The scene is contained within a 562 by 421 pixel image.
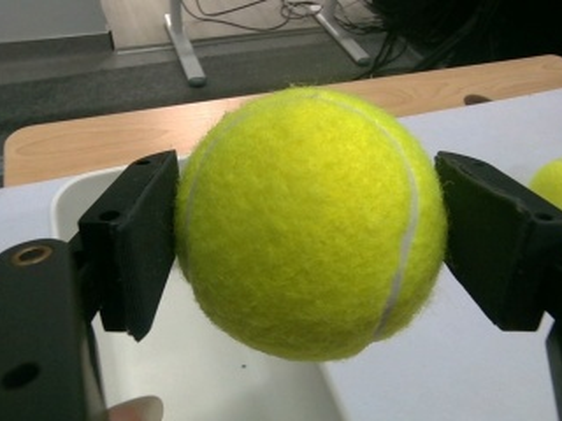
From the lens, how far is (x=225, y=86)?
5.128 ft

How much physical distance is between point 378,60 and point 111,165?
1.757 metres

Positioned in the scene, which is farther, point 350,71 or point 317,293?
point 350,71

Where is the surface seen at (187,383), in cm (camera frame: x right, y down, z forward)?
(-5.7, 10.6, 23.2)

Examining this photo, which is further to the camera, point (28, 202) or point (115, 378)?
point (28, 202)

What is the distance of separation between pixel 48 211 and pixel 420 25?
1934 mm

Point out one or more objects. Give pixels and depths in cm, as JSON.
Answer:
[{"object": "fuzzy yellow-green tennis ball", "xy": [311, 220], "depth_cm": 6.2}]

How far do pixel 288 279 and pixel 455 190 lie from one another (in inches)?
2.10

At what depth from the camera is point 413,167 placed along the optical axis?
72mm

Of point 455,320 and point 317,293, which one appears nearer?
point 317,293

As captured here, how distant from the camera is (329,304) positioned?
66 mm

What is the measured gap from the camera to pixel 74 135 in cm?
37.6

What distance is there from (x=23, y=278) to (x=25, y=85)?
1699 millimetres

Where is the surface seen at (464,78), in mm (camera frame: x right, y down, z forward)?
(266, -192, 549)

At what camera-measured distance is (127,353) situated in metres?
0.239

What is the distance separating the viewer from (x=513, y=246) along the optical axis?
7.6cm

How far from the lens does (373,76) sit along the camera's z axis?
5.791 feet

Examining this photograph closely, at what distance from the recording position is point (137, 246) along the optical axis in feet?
0.247
